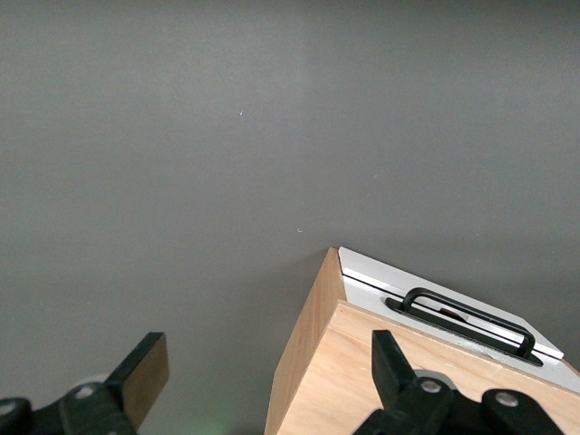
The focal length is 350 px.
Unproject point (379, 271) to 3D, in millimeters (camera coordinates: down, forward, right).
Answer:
(72, 505, 124)

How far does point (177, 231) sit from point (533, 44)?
60.2 centimetres

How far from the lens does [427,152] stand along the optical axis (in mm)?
533

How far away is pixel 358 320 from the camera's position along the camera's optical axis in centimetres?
37.2

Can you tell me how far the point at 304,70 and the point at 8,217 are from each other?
55.1 centimetres

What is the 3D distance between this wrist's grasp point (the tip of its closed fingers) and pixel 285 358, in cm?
43.0

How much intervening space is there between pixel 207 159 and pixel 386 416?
0.516 m

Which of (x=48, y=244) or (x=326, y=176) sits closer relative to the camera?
(x=326, y=176)

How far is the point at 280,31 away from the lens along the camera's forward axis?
1.667 ft

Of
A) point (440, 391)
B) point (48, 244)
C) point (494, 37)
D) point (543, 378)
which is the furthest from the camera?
point (48, 244)

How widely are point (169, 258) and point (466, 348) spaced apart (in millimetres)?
459

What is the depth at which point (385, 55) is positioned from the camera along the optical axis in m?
0.507

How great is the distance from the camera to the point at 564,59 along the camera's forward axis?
49.4cm

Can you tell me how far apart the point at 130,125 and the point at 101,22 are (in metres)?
0.152

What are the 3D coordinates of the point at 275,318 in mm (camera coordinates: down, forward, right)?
(168, 607, -29)

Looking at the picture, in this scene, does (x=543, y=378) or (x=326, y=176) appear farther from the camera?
(x=326, y=176)

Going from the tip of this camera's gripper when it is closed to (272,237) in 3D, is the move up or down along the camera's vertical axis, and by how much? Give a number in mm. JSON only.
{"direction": "up", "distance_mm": 35}

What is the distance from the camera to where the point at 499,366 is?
374mm

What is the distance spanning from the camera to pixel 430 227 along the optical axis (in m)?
0.557

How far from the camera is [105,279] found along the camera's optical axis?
60.9cm

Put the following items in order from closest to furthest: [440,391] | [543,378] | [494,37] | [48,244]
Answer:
[440,391] < [543,378] < [494,37] < [48,244]

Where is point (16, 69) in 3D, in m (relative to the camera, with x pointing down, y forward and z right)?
(-0.236, 0.541, -0.428)

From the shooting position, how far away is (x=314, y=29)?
505 millimetres

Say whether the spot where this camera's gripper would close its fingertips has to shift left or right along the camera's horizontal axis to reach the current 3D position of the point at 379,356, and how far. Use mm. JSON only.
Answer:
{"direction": "right", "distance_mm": 44}

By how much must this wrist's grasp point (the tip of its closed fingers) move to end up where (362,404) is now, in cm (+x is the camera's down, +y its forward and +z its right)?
(14.4, 22.9, 8.8)

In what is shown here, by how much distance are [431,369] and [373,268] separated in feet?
0.535

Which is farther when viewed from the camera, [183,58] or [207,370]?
[207,370]
